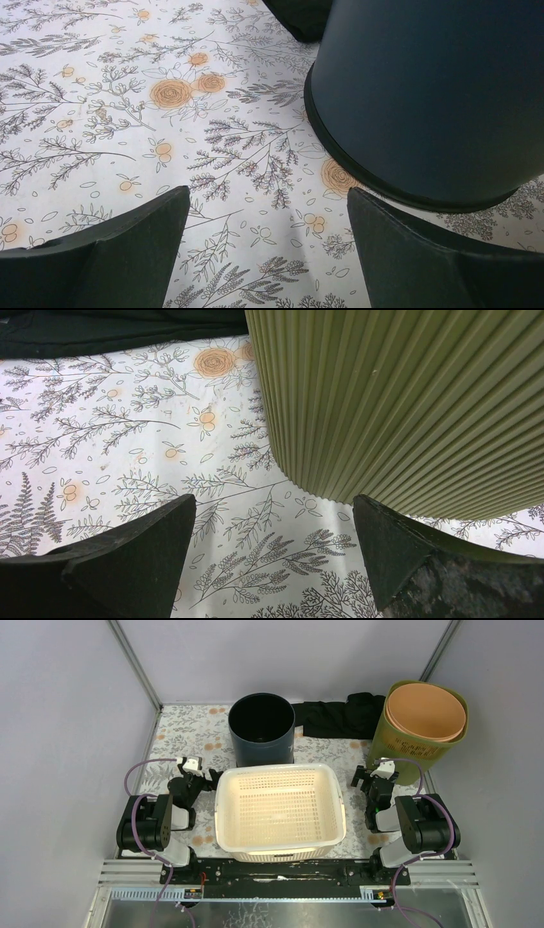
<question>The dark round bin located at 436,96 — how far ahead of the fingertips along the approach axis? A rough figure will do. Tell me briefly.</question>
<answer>5 centimeters.</answer>
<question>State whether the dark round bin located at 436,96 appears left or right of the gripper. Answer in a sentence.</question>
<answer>For the dark round bin located at 436,96, it's right.</answer>
